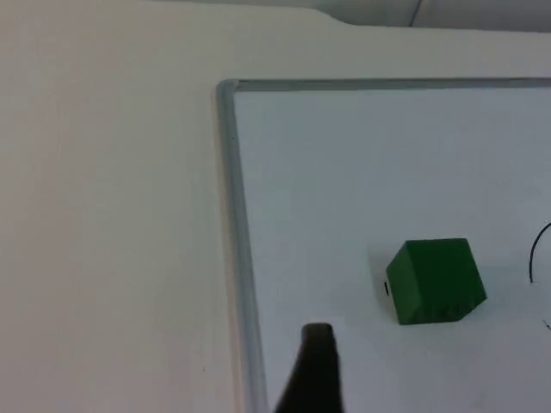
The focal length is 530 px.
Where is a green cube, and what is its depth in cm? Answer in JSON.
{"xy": [434, 280], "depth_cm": 37.7}
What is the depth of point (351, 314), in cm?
41.0
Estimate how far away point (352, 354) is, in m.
0.393
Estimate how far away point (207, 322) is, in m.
0.393
